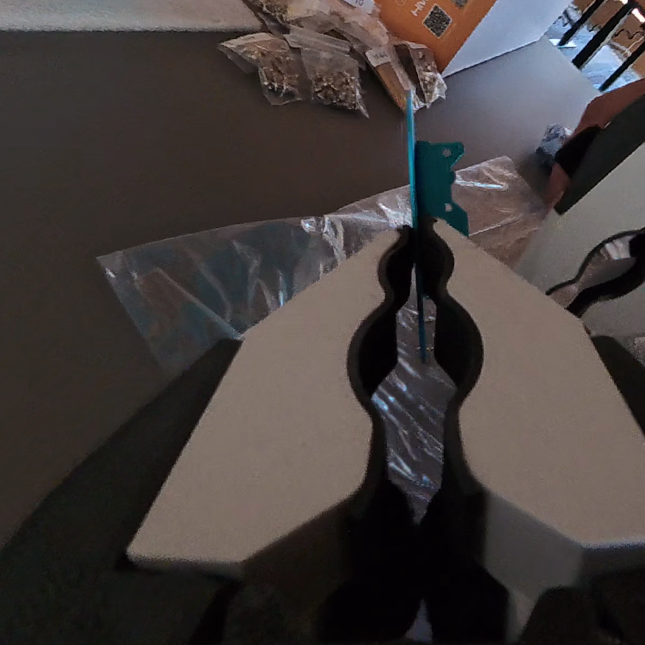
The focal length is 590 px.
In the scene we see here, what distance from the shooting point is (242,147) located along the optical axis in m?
0.254

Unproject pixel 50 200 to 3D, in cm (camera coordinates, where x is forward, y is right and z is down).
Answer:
(19.4, -7.8, -3.8)

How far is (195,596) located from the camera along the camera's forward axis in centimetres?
6.6

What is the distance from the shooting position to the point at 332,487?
0.242 ft

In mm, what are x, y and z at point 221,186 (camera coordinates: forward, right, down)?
(235, -35, -53)

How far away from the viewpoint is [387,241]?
0.122 m

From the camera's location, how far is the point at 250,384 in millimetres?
91

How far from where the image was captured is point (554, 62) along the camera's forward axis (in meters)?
0.623

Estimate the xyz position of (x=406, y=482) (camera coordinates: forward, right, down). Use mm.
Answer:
(198, 31, 52)

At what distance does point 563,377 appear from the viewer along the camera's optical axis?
0.084 m

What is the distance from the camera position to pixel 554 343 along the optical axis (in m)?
0.090

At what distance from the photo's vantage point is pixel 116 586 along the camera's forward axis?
68 mm
